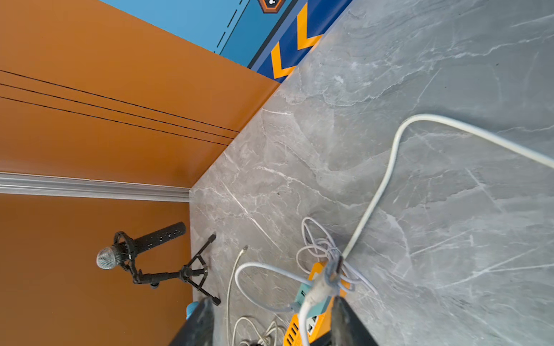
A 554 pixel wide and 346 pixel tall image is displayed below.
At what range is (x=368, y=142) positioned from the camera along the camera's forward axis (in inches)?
14.20

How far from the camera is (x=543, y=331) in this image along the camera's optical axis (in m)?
0.210

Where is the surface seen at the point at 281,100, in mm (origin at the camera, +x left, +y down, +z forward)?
(-10, -153, 543)

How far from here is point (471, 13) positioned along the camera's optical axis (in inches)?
10.95

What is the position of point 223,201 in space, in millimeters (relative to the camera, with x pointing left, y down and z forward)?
(157, 78, 705)

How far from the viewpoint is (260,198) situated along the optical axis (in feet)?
1.852

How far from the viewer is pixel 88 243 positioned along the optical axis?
735 mm

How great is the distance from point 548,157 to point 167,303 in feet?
3.076

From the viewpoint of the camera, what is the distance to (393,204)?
321mm

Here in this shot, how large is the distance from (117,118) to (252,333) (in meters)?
0.566

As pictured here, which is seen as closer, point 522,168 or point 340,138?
point 522,168

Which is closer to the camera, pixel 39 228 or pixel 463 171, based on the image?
pixel 463 171

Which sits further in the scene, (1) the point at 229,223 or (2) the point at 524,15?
(1) the point at 229,223

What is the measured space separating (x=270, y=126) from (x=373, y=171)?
0.924ft

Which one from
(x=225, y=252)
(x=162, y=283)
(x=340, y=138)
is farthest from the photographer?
(x=162, y=283)

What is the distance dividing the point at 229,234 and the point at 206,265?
0.129 m

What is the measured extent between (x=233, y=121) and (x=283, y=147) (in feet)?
0.734

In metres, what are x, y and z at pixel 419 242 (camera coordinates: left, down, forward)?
(-0.172, 0.078, 0.291)

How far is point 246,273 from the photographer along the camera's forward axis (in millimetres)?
574

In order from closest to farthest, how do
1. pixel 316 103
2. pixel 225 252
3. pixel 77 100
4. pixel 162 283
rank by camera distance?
pixel 316 103 → pixel 77 100 → pixel 225 252 → pixel 162 283

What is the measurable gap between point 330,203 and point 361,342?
338 millimetres

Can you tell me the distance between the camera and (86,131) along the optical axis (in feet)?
1.943

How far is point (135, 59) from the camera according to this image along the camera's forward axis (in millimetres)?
459
